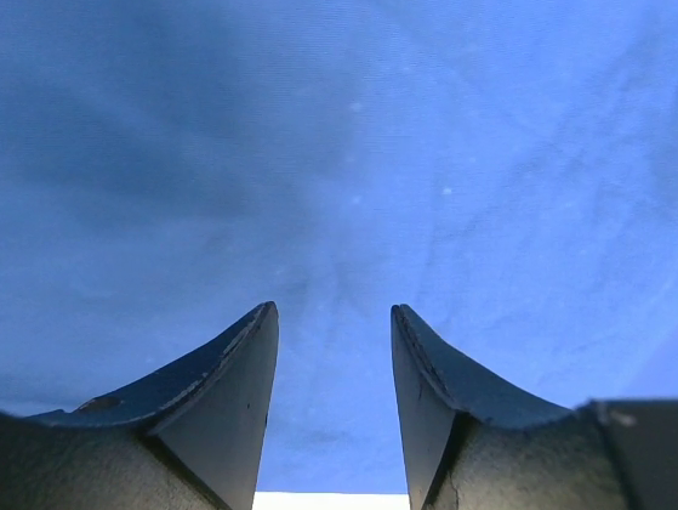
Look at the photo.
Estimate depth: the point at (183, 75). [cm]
14.4
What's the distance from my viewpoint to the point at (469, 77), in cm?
17.8
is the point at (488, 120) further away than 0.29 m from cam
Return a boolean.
false
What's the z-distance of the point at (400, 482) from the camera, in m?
0.286
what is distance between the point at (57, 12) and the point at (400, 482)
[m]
0.280
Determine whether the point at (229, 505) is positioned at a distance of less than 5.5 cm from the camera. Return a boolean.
false
